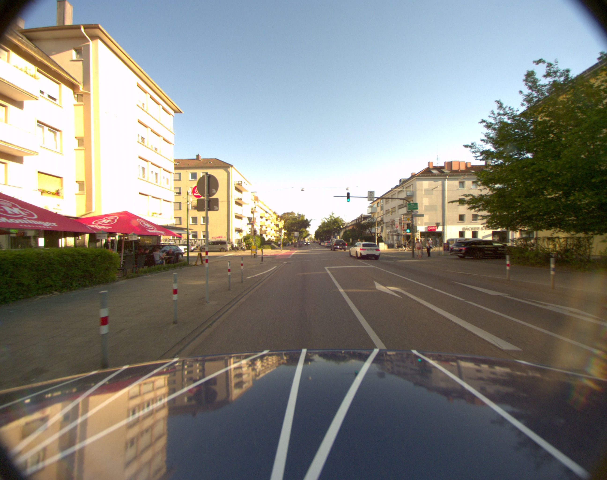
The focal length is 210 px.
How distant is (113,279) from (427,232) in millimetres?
44838

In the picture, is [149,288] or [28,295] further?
[149,288]

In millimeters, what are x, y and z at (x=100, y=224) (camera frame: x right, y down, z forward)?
(-9391, -838, 9786)

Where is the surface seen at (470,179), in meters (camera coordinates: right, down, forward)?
(27.91, -10.62, 35.83)

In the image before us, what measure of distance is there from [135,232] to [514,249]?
19.5 metres

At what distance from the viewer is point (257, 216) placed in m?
55.9

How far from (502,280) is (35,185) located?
890 inches

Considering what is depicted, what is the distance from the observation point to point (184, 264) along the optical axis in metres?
12.6

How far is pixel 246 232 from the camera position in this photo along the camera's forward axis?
48058 millimetres

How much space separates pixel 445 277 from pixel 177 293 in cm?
1044

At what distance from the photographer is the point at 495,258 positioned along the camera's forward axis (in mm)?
16036

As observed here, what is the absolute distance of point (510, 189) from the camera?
42.8 feet

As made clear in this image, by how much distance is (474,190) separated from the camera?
35774mm

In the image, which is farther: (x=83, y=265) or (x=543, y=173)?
(x=543, y=173)

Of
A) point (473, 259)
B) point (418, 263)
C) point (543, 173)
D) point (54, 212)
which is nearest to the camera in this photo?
point (543, 173)

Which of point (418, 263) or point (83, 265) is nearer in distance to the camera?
point (83, 265)

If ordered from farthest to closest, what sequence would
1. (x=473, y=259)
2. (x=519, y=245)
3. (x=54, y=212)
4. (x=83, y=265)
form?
1. (x=473, y=259)
2. (x=519, y=245)
3. (x=54, y=212)
4. (x=83, y=265)

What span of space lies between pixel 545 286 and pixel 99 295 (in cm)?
1424

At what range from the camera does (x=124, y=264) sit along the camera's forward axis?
9.10 metres

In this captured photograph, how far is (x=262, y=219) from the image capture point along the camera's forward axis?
67.8 meters

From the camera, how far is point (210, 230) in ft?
130

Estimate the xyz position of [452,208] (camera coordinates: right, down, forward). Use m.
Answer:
(24.95, -5.63, 35.92)

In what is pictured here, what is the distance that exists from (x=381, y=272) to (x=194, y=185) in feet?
28.3
